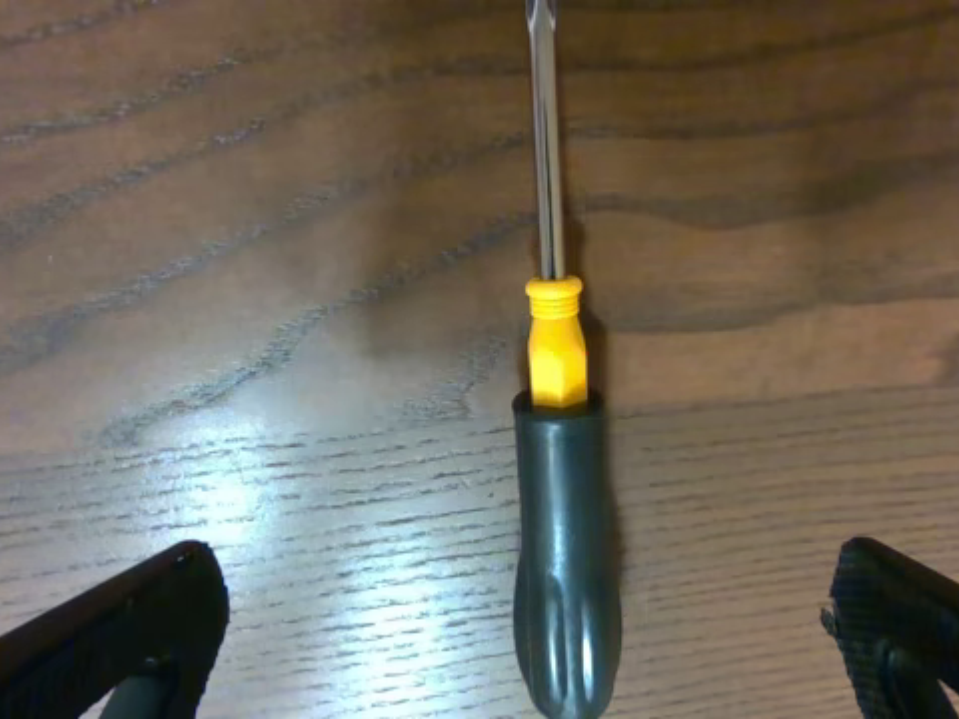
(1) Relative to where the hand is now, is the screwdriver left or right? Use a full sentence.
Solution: Measured against the claw, the screwdriver lies right.
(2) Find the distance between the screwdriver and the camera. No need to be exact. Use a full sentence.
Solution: The screwdriver has a depth from the camera of 5 inches.
